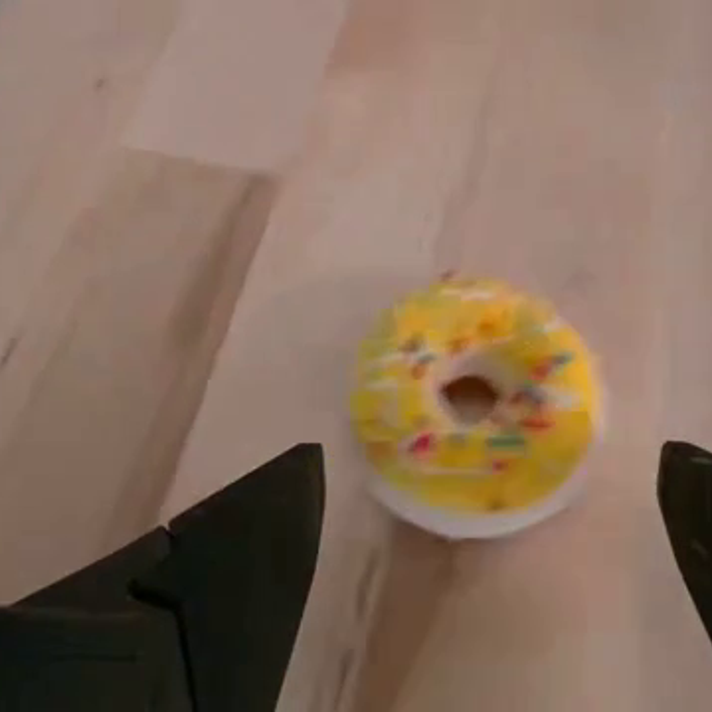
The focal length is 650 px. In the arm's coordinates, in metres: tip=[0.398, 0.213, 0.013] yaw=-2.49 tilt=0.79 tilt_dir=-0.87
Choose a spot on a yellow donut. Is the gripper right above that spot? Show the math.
Yellow donut: pixel (465, 329)
Where the gripper would land: (495, 475)
Offset right in the picture ≈ -0.005 m
Offset up in the picture ≈ 0.029 m
Picture right, in the arm's axes = (cos(yaw), sin(yaw)) = (cos(-2.49), sin(-2.49)) = (-0.795, -0.606)
Picture up, in the arm's axes = (-sin(yaw), cos(yaw)) = (0.606, -0.795)
Move = offset right · picture right + offset up · picture up = -0.005 · (-0.795, -0.606) + 0.029 · (0.606, -0.795) = (0.022, -0.020) m
Target = tip + move = (0.398, 0.213) + (0.022, -0.020) = (0.420, 0.193) m
Distance to move = √(0.022² + (-0.020)²) = 0.030 m
Lined up (within 0.02 m)? 0.030 ≥ 0.02, so no
